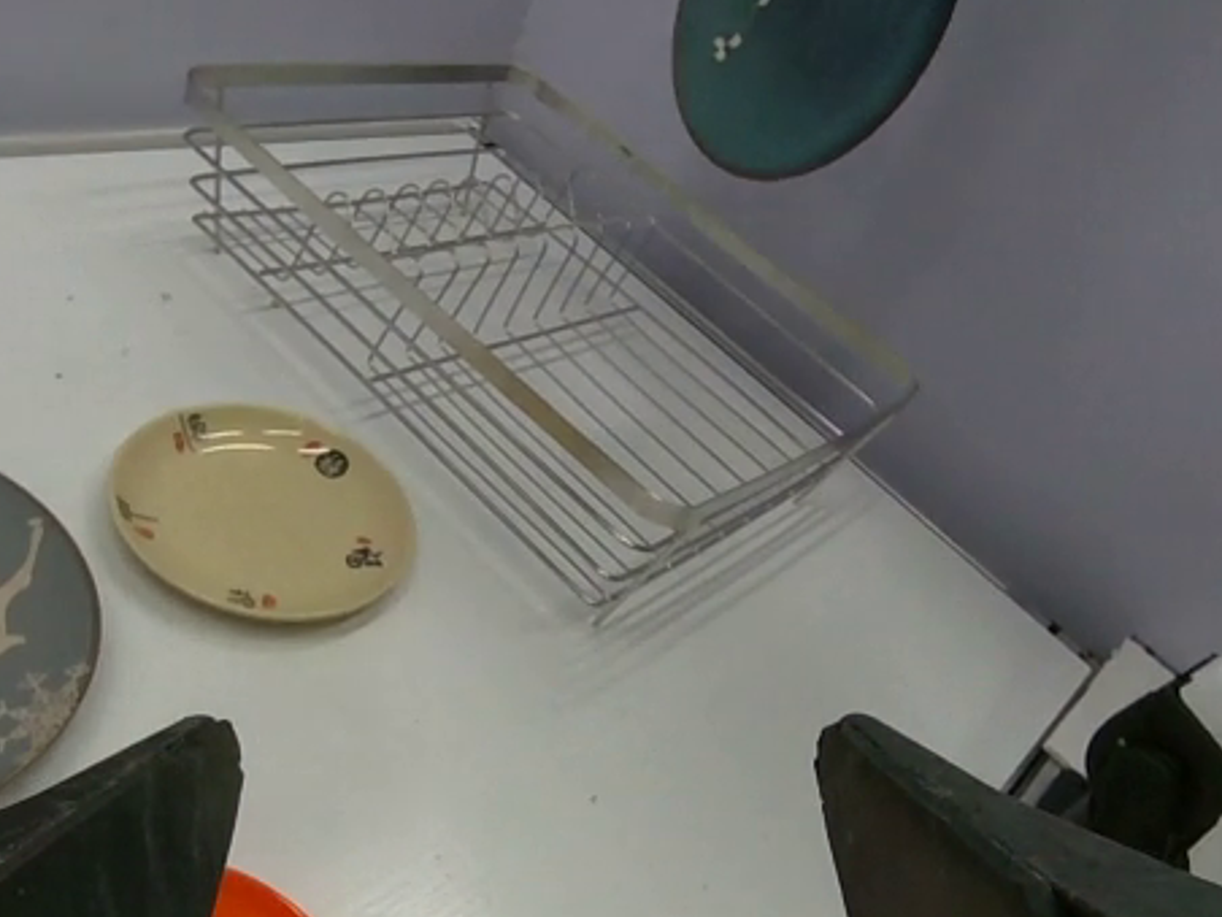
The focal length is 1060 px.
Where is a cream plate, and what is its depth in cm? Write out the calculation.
Location: (252, 507)
Edge pixels: (114, 513), (412, 513)
Span in pixels = 412 − 114 = 298 px
True span ≈ 15.0 cm
Distance from the camera = focal length × true span ÷ span in pixels = 1060 × 15.0 ÷ 298 = 53.4 cm
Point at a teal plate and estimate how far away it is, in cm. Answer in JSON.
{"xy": [798, 47], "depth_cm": 63.2}
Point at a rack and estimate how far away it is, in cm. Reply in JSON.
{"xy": [631, 385], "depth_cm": 77.6}
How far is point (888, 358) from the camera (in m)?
0.718
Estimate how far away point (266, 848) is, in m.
0.426
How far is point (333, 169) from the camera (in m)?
0.822
